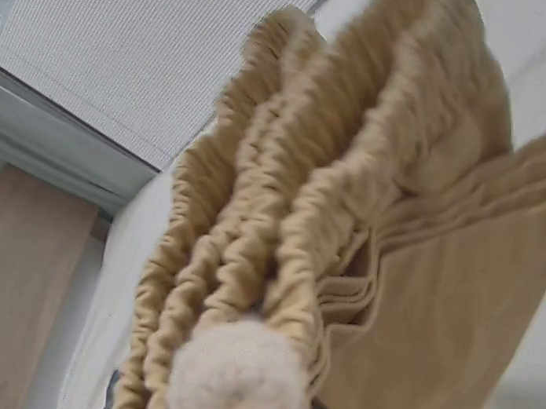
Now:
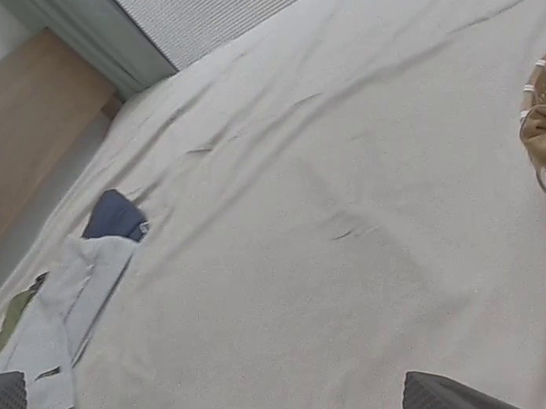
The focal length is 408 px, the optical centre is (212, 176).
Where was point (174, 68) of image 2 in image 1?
[155, 169]
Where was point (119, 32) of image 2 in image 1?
[84, 150]
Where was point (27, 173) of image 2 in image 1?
[26, 337]
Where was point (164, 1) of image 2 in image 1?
[123, 103]
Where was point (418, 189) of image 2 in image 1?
out of view
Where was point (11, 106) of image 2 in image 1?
out of view
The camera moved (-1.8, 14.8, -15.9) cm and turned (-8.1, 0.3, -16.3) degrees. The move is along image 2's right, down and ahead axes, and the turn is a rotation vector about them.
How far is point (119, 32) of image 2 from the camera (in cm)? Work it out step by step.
Same point in image 1: (84, 150)
Lens distortion: too large to triangulate
Estimated depth ≈ 146.9 cm
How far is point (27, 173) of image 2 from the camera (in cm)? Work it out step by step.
Same point in image 1: (26, 337)
Lens distortion: too large to triangulate
Estimated depth ≈ 124.7 cm
